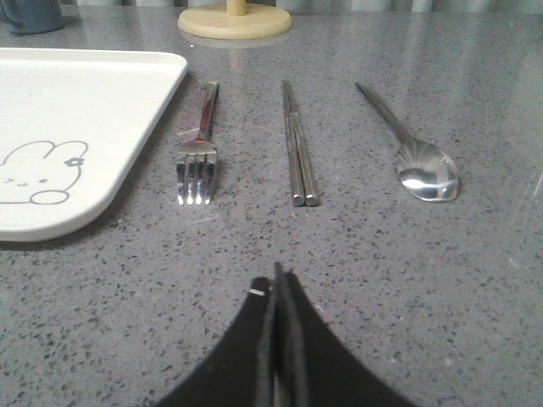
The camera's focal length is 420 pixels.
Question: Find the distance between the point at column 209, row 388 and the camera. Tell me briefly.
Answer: Roughly 6.6cm from the viewpoint.

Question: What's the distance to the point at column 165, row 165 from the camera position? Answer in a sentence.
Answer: That's 26.5cm.

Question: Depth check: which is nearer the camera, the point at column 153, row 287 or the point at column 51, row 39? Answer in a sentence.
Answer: The nearer one is the point at column 153, row 287.

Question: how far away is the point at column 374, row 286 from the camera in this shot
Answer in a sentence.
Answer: It's roughly 18.4cm from the lens.

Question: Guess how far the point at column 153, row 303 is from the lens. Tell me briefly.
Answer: 17.6cm from the camera.

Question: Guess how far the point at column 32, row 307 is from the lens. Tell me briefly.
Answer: Maybe 17.4cm.

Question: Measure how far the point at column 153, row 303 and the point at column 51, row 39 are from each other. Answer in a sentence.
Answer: It comes to 43.9cm.

